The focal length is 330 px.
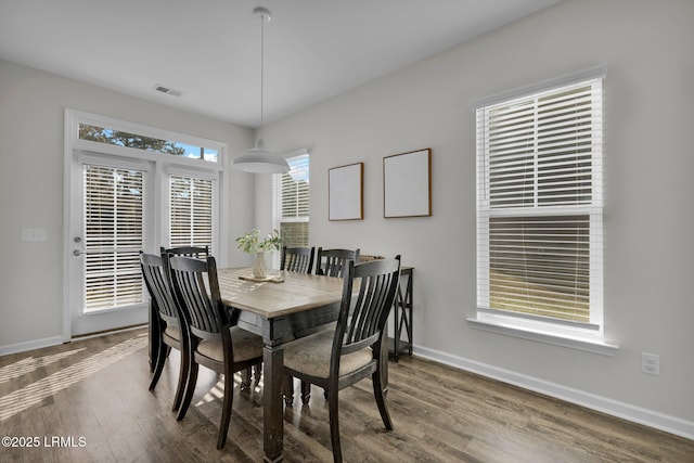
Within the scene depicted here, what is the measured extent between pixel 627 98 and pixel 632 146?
1.01 feet

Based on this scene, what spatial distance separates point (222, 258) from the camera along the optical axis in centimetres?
470

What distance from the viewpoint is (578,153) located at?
2.23m

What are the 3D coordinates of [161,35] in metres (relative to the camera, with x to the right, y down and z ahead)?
(-1.48, -1.57, 2.62)

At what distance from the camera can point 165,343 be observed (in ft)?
7.58

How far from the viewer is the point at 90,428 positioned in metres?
1.91

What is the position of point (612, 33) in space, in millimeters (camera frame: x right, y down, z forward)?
(1690, -1265, 2094)

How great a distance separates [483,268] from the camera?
2.66 meters

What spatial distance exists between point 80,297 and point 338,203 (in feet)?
9.72

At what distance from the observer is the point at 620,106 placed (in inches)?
81.0

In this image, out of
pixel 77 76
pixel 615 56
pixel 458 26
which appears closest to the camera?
pixel 615 56

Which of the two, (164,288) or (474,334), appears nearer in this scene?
(164,288)

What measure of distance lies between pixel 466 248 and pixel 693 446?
5.39 feet

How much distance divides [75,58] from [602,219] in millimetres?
4476

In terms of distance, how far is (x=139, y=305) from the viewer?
154 inches

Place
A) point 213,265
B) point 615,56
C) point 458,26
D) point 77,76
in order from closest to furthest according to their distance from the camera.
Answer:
1. point 213,265
2. point 615,56
3. point 458,26
4. point 77,76

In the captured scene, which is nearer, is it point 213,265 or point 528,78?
point 213,265

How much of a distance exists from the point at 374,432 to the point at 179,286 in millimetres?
1406

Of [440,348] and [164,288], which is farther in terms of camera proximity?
[440,348]

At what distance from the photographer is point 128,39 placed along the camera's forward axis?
2686 mm

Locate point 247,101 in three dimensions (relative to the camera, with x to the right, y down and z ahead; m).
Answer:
(-1.20, -1.58, 3.99)

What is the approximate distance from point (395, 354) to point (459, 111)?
7.08 feet

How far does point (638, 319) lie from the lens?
78.8 inches
